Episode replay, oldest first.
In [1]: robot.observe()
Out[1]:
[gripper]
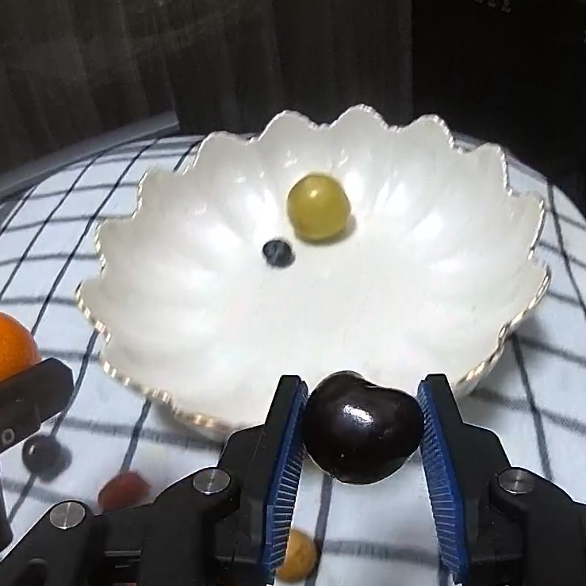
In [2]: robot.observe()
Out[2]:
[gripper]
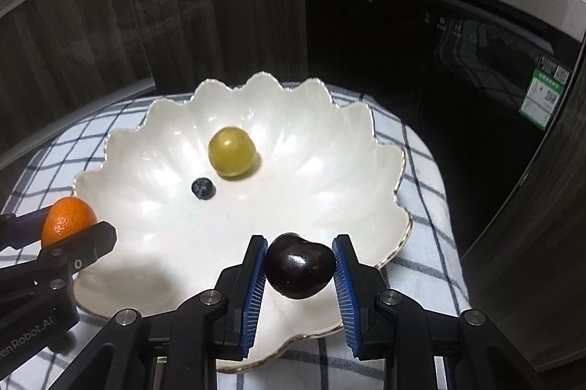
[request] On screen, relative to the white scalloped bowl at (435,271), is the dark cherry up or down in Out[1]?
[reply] down
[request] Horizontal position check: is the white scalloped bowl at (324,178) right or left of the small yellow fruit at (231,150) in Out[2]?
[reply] right
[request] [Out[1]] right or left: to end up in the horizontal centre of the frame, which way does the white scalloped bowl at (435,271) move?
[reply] left
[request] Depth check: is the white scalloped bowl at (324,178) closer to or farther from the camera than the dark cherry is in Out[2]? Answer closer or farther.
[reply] farther
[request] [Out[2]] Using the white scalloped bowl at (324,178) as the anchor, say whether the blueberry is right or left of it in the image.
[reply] left
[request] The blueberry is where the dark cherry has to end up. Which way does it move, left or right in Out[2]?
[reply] left
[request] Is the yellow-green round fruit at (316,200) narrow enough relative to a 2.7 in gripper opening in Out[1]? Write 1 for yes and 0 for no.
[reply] 1
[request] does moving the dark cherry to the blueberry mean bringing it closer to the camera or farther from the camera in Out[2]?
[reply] farther
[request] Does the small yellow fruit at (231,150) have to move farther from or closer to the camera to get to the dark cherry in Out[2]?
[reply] closer
